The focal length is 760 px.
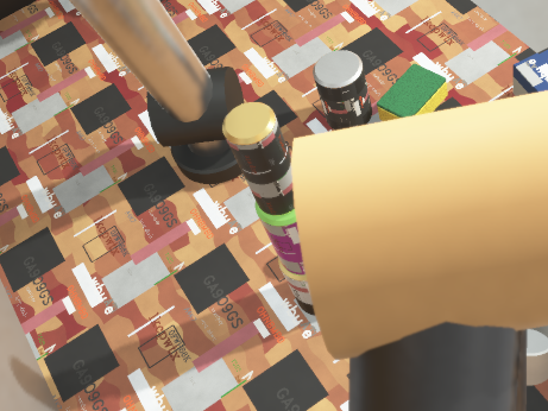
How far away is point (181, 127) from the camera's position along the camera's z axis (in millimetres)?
1103

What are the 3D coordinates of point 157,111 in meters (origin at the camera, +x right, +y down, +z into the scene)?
(-0.163, -0.133, 1.099)

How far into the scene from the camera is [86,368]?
1.06 m

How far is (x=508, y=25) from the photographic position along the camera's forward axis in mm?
2089

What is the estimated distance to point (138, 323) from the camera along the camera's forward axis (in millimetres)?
1081

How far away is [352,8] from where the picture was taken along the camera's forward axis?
1329mm

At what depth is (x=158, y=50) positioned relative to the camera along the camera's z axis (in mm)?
935

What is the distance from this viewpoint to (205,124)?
43.10 inches

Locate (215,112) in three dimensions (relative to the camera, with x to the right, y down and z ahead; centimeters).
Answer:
(-8.1, -13.1, 108.4)

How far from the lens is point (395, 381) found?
32.2cm

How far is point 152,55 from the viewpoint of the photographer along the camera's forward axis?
3.070 ft
